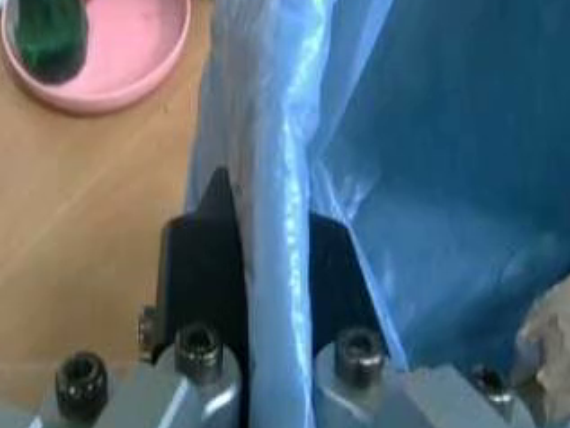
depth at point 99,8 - 64.9 cm
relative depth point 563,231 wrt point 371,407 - 17.1 cm
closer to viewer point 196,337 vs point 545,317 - point 196,337
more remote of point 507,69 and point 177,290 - point 507,69
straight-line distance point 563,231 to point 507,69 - 6.0 cm
